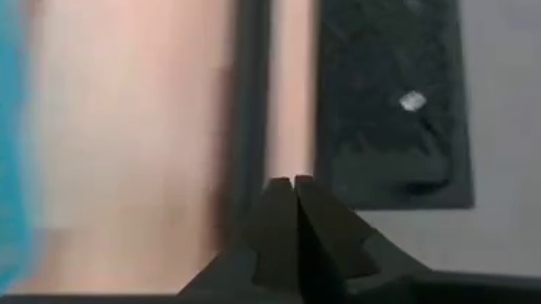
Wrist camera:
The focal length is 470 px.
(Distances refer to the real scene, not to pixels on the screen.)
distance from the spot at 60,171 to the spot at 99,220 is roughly 3 centimetres
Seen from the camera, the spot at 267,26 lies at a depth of 24 centimetres.
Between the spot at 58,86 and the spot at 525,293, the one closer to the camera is the spot at 525,293.
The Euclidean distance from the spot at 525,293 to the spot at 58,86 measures 22 centimetres.
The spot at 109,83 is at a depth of 22 centimetres.
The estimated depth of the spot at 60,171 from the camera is 21 centimetres.
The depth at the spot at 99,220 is 22 centimetres.
